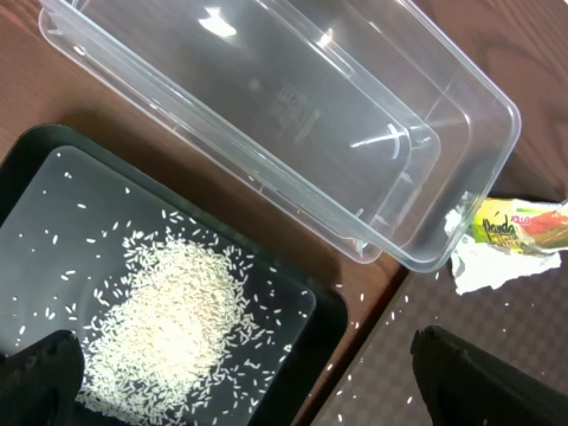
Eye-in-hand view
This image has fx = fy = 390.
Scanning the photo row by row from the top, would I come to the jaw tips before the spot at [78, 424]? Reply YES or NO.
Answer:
YES
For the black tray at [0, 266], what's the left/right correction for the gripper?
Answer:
left by 173 millimeters
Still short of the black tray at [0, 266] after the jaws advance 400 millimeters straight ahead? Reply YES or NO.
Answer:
NO
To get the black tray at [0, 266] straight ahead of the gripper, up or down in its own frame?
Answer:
down
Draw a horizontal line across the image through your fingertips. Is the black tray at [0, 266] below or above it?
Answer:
above
